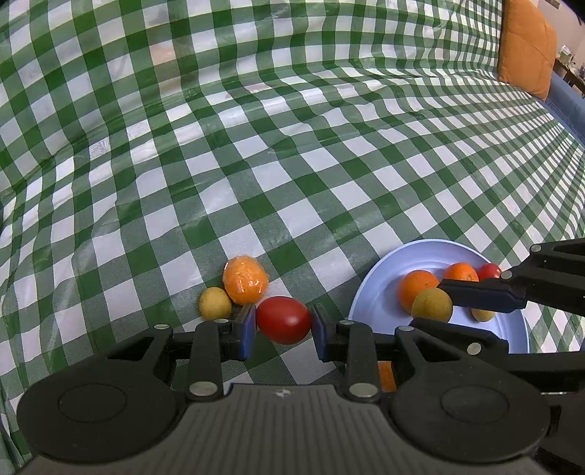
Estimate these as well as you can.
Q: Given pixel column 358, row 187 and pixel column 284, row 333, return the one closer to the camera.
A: pixel column 284, row 333
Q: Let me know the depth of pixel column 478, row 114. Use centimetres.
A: 41.9 cm
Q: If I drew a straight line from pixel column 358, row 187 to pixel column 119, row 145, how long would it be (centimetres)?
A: 30.8 cm
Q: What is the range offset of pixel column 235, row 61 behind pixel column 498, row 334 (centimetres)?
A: 13.9 cm
